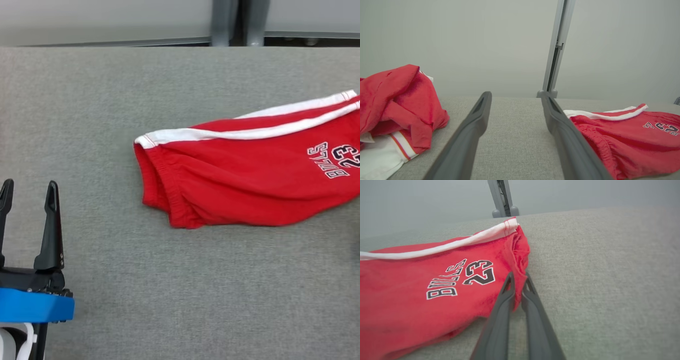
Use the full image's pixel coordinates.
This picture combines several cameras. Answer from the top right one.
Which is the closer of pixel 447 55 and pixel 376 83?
pixel 376 83

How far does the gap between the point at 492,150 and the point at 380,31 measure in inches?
29.06

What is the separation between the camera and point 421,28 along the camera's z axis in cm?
56.4

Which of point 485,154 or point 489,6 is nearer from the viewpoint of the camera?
point 485,154

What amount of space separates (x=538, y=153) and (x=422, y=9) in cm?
69.8

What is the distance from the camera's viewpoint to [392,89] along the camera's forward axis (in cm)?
21.6

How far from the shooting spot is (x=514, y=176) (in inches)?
7.19

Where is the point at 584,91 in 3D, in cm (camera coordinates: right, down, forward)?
(39.2, 1.2, 79.3)

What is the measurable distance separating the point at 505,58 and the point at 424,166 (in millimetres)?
546

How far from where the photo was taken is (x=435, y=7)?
0.54 m

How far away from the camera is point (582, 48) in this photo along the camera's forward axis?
0.68m

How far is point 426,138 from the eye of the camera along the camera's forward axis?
20.2cm

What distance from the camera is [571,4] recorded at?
59.8 cm

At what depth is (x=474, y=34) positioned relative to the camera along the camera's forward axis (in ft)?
1.96

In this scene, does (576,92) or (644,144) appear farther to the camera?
(576,92)

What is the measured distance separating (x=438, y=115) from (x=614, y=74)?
888 mm

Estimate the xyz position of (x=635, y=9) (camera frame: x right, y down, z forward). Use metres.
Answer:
(0.561, -0.395, 0.618)
